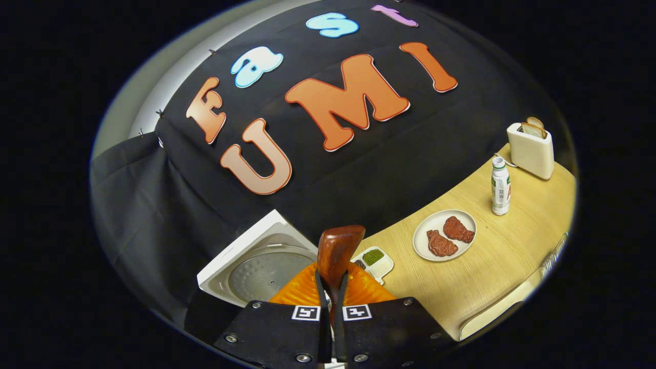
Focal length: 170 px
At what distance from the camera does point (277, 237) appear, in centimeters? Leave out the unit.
21

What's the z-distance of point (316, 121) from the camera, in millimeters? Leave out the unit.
523

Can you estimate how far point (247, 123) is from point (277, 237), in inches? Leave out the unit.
21

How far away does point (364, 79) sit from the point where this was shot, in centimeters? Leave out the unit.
44

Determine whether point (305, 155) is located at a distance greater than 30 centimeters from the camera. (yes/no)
yes

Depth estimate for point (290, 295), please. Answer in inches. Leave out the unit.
3

